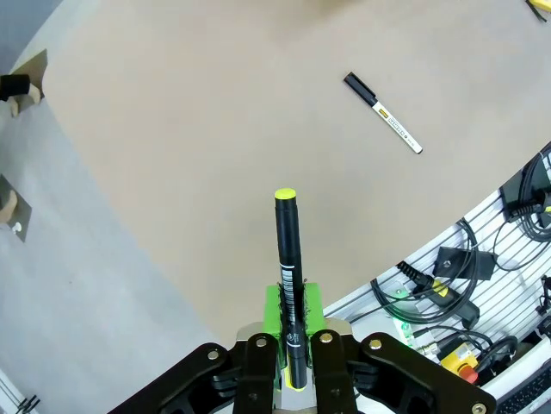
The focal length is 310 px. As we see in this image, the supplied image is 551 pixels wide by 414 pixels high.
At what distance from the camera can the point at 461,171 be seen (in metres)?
0.38

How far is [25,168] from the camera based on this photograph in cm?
140.2

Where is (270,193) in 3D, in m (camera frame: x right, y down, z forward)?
(-0.005, -0.021, 0.414)

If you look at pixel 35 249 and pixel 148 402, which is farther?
pixel 35 249

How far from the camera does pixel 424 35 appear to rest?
0.34m

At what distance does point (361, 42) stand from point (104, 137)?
390mm

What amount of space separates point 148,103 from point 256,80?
0.16m

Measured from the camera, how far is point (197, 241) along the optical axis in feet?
1.45

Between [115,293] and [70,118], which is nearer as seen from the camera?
[70,118]

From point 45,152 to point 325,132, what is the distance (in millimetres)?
1660

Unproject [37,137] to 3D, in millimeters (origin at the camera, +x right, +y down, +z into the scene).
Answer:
(-1320, -401, 1353)

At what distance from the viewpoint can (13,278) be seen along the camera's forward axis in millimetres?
1607

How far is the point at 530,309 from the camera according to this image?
1.867ft

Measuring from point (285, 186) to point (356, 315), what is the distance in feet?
1.11

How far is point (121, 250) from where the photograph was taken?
57.56 inches

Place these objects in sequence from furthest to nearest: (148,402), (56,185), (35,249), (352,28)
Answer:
1. (35,249)
2. (56,185)
3. (352,28)
4. (148,402)

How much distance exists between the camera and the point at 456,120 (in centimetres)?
36.5

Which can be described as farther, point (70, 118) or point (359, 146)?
point (70, 118)

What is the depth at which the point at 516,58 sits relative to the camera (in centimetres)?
32.8

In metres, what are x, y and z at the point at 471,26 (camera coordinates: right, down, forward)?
(0.282, -0.262, 0.327)

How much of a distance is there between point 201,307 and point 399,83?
0.44 meters

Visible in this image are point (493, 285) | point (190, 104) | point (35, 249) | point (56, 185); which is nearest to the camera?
point (190, 104)

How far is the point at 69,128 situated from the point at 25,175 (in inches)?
59.24
